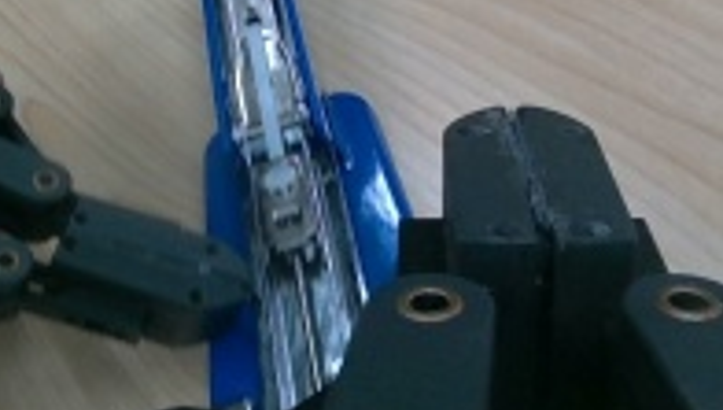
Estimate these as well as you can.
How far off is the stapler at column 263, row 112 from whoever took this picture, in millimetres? 202mm
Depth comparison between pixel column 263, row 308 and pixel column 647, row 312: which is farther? pixel column 263, row 308
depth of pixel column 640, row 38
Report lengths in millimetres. 231mm
